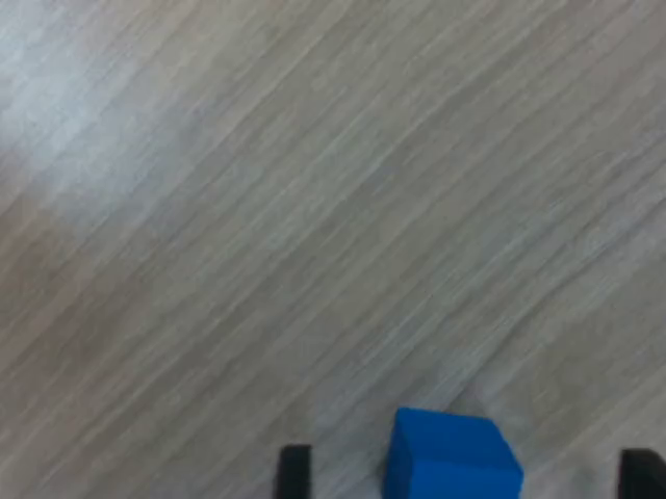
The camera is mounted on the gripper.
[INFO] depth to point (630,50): 0.148 meters
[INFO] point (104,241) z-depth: 0.150 meters
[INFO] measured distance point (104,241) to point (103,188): 0.012 meters
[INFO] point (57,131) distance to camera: 0.144 meters
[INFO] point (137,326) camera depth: 0.155 meters
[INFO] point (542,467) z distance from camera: 0.169 meters
